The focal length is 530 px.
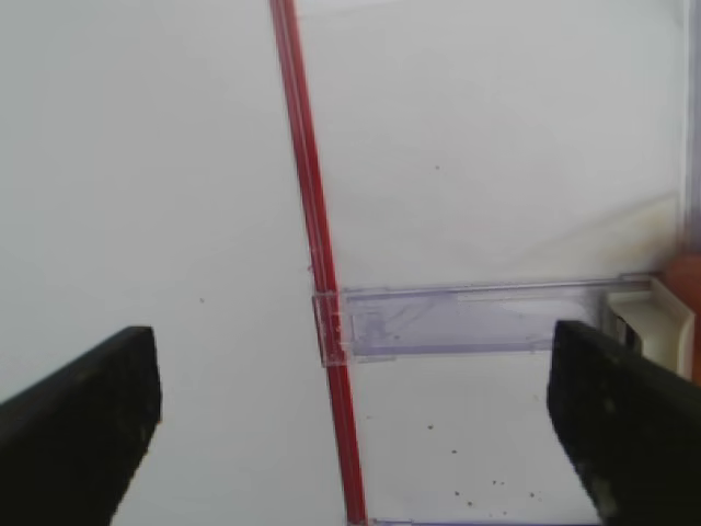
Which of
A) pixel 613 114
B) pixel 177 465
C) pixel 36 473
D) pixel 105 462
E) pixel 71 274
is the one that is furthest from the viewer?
pixel 177 465

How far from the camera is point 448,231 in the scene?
9.76 inches

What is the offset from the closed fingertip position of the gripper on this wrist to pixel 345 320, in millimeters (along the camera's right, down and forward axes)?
(-4, 14, 147)

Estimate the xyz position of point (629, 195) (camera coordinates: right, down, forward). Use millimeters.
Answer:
(119, -18, 232)

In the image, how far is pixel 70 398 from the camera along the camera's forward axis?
87mm

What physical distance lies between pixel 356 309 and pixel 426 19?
0.447 feet

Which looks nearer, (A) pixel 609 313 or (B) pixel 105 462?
(B) pixel 105 462

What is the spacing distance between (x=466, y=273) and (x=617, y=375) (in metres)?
0.159

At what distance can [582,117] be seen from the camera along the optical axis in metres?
0.225

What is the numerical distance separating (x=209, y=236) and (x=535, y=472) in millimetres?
206

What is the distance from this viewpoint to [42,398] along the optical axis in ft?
0.280

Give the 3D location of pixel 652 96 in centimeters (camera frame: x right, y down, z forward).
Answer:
(12.2, -5.7, 21.9)

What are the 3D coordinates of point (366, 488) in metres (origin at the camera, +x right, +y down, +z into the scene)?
(0.008, 0.138, 0.298)

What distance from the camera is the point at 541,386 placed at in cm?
26.5

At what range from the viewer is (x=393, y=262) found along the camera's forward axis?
0.256 metres

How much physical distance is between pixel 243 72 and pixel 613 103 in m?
0.158

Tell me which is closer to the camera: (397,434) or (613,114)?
(613,114)

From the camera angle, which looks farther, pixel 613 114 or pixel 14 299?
pixel 14 299

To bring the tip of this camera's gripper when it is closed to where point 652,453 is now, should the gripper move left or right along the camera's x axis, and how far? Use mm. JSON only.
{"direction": "right", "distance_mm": 46}

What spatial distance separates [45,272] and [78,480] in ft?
0.751

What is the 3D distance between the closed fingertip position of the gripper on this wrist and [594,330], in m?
0.051

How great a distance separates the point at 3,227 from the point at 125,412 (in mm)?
225

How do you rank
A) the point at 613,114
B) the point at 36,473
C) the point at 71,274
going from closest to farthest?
1. the point at 36,473
2. the point at 613,114
3. the point at 71,274

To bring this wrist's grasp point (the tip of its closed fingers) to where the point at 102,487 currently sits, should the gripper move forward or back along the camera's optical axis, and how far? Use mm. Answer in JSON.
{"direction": "back", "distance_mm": 24}

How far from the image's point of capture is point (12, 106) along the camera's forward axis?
25.9 cm

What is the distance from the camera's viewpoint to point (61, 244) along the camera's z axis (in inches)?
10.94

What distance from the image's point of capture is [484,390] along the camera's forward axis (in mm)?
270
